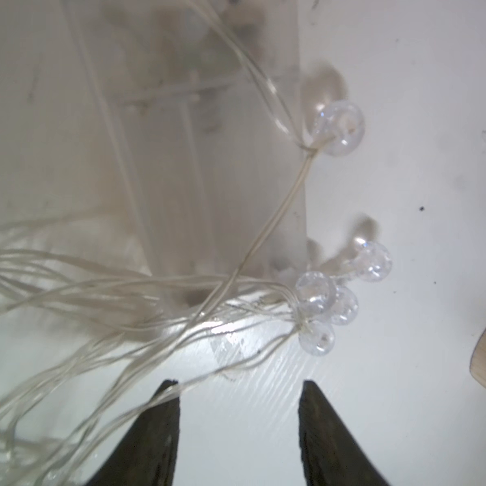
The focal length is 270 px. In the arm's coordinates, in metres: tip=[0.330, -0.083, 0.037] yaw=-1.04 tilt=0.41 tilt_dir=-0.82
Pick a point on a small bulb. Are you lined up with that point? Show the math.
Small bulb: pixel (318, 338)
Where the gripper would land: (217, 344)
Error right in the picture ≈ 0.053 m
Error up in the picture ≈ -0.011 m (measured in the arm's xy plane; from this camera angle, the point appears above the landing spot)
Picture right, in the arm's axes = (cos(yaw), sin(yaw)) = (cos(-1.04), sin(-1.04)) = (0.506, -0.862)
Picture up, in the arm's axes = (-sin(yaw), cos(yaw)) = (0.862, 0.506)
Move = error right × picture right + error up × picture up = 0.053 × (0.506, -0.862) + (-0.011) × (0.862, 0.506) = (0.017, -0.051) m
Goal = tip + move = (0.330, -0.083) + (0.017, -0.051) = (0.347, -0.134) m
Length of the move = √(0.017² + (-0.051)²) = 0.054 m
Lined up (within 0.02 m)? 0.054 ≥ 0.02, so no
